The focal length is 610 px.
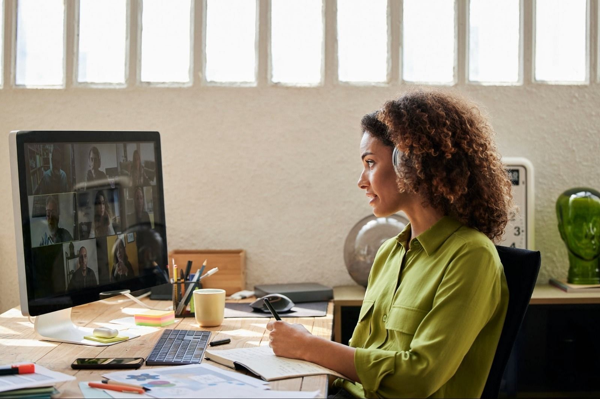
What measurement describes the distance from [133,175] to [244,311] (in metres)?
0.68

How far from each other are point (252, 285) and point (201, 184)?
535 mm

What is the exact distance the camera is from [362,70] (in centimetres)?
294

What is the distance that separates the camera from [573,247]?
2.71m

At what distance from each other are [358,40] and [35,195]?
5.90 feet

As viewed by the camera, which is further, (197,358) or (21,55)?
(21,55)

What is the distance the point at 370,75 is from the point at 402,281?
5.23ft

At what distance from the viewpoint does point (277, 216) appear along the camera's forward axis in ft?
9.52

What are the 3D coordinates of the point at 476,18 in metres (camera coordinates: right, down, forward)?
(0.86, -0.89, 2.96)

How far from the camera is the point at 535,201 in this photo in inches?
115

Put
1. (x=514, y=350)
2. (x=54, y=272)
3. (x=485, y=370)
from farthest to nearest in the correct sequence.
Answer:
1. (x=514, y=350)
2. (x=54, y=272)
3. (x=485, y=370)

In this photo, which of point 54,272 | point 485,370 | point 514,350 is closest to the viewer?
point 485,370

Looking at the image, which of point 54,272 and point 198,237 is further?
point 198,237

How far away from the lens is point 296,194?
2898 mm

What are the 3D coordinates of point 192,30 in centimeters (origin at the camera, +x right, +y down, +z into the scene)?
(-52, -81, 291)

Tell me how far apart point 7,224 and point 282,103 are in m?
1.42

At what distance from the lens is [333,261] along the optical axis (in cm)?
291

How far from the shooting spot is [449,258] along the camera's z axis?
142 centimetres

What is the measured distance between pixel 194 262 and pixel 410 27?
152 cm

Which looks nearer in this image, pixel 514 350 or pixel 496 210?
pixel 496 210

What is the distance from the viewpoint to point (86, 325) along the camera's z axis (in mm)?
2035

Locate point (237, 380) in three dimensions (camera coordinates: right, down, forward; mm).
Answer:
(-139, 400, 1340)

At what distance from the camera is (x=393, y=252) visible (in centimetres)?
177
